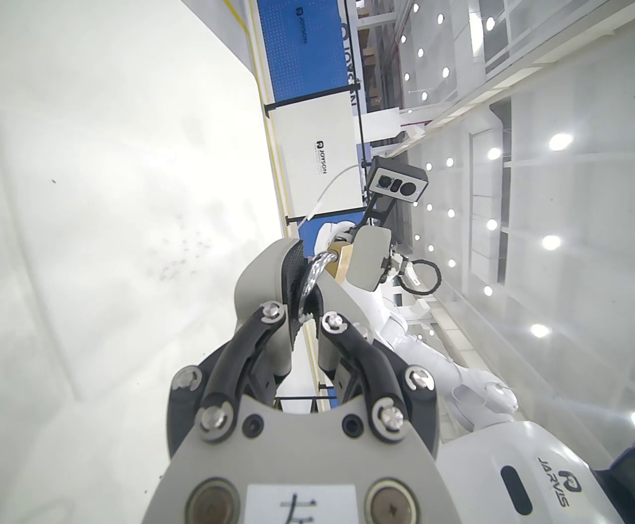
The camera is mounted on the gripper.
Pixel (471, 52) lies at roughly 3.60 metres from the camera.
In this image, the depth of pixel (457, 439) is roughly 0.42 metres.
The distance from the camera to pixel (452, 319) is 5.57 metres.
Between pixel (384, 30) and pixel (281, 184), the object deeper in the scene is pixel (384, 30).
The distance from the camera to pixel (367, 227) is 0.22 metres.
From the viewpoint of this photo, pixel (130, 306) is 0.20 metres away.
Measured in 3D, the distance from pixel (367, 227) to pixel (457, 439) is 0.47 metres.
